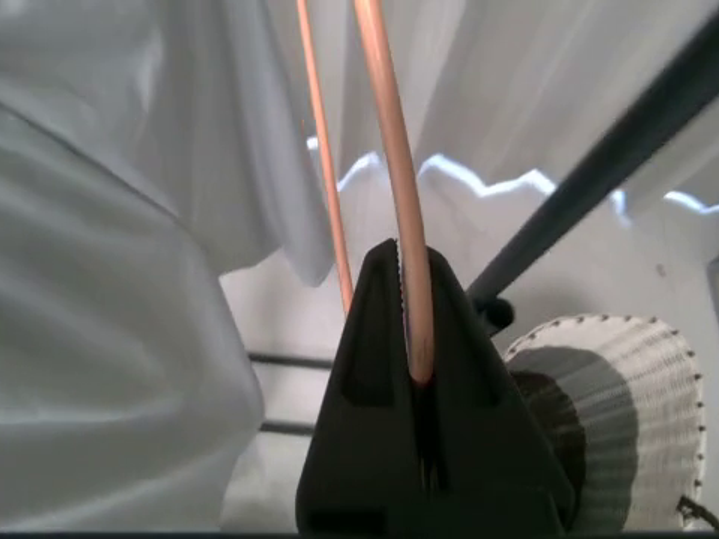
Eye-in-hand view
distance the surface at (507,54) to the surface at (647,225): 71 cm
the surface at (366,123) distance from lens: 114 cm
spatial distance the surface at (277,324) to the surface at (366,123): 52 cm
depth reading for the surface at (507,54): 93 cm
